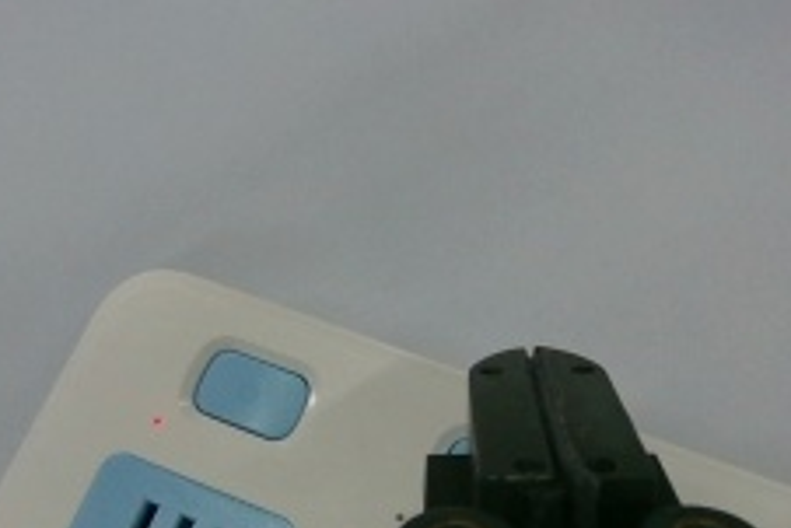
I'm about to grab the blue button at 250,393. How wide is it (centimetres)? About 1.2 centimetres.
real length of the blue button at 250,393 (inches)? About 0.7 inches.
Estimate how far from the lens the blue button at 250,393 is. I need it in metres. About 0.122 metres.
